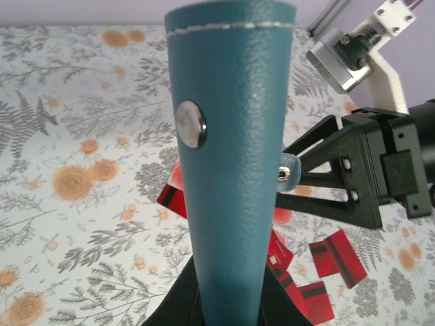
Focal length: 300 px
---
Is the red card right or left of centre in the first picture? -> right
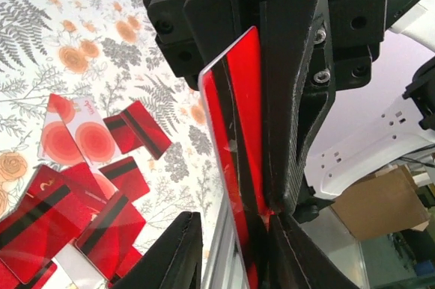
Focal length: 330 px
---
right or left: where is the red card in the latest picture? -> left
